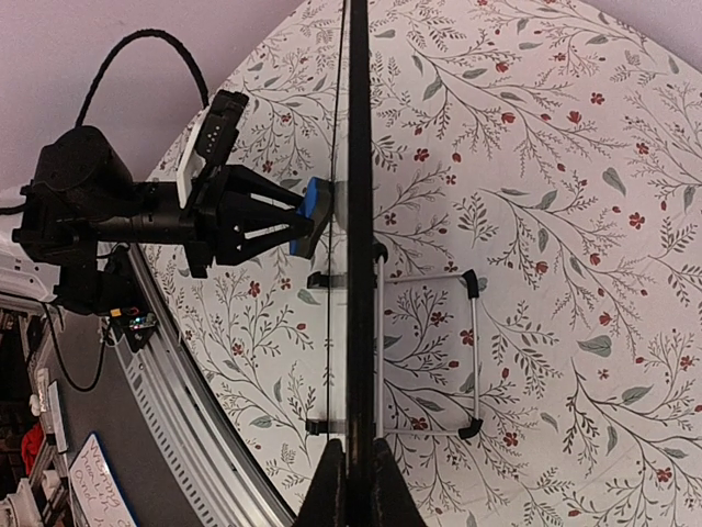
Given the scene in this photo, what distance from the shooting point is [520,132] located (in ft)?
1.15

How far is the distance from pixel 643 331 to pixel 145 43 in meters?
0.77

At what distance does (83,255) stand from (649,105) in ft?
1.96

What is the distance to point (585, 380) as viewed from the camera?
0.28 meters

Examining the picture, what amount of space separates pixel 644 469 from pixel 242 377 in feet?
1.45

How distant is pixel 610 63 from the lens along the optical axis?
0.32 meters

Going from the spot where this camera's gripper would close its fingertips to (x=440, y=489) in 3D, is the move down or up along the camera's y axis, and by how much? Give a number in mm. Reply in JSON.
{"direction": "down", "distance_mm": 164}

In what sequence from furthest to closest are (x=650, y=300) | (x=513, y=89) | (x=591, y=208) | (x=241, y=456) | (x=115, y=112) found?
(x=115, y=112), (x=241, y=456), (x=513, y=89), (x=591, y=208), (x=650, y=300)

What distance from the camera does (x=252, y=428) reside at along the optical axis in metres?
0.40

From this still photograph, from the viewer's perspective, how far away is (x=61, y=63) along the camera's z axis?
0.41 m

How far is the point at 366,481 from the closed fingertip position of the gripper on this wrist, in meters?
0.02

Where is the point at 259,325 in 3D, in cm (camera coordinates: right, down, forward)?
(-11.0, 7.5, 42.7)

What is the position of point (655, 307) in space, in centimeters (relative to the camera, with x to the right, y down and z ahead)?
(27.5, 4.2, 26.2)

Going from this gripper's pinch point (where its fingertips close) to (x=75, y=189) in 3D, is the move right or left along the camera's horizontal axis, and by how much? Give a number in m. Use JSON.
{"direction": "left", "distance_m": 0.200}

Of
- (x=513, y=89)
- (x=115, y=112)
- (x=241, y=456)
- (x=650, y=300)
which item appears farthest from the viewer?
(x=115, y=112)

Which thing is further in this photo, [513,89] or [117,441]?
[117,441]

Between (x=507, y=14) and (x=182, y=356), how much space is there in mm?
632

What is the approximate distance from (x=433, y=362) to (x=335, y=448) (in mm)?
271

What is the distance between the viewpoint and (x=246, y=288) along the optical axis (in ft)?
1.47

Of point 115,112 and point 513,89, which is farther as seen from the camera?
point 115,112

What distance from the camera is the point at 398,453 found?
0.33 meters

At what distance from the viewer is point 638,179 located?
289 mm

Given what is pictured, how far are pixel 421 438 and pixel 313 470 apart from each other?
12.7 cm

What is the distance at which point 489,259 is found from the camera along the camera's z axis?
1.111 feet

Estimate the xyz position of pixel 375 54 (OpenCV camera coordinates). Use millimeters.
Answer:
(30, -280, 452)

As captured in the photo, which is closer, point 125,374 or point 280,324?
point 280,324

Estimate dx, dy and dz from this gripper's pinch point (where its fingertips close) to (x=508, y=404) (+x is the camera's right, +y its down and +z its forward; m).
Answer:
(0.139, 0.076, 0.208)
